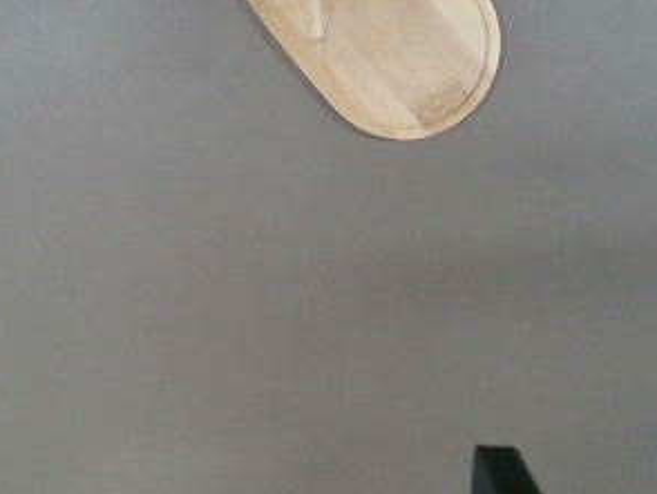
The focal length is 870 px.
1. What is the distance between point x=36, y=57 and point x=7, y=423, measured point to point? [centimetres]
28.2 cm
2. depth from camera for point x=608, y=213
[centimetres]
67.1 cm
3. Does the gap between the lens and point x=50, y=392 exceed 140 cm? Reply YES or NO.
NO
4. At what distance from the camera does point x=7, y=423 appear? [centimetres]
66.7 cm
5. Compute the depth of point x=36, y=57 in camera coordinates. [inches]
24.1 in
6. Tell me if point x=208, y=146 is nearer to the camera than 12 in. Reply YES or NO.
NO
